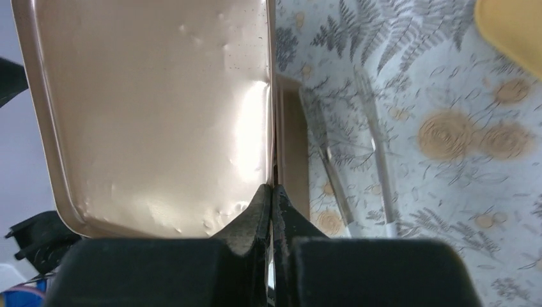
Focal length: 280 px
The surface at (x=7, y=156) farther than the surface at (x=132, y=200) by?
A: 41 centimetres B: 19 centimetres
A
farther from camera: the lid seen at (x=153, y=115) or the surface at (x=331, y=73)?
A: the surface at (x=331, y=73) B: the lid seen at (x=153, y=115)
A
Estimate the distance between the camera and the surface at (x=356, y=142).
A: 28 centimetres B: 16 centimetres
A
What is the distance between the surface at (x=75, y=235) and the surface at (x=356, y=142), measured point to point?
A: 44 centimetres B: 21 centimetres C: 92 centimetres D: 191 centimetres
A
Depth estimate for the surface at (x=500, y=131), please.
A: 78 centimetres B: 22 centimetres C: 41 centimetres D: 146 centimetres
B
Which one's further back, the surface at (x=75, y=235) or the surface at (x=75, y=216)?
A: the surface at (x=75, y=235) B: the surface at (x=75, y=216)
A
